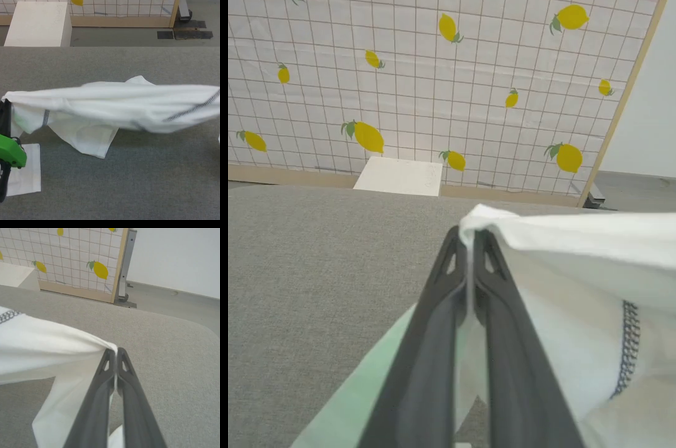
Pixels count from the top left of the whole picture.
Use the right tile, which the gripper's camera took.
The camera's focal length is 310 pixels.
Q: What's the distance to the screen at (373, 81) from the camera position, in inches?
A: Estimated at 30.3 inches.
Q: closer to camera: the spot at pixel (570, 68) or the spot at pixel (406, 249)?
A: It looks like the spot at pixel (406, 249) is nearer.
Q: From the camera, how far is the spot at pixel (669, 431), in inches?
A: It's about 8.3 inches away.
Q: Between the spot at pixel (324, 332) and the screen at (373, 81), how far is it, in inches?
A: I'd say 27.4 inches.
